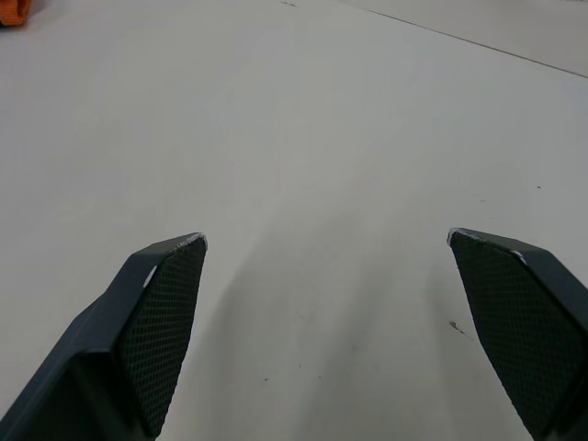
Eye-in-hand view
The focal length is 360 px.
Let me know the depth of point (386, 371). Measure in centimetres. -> 11.1 cm.
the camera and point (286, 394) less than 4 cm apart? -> No.
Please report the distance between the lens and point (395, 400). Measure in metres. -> 0.105 m.
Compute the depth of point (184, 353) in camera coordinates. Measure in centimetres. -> 8.7 cm.
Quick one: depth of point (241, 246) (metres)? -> 0.136 m.
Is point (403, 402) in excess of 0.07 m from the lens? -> Yes.
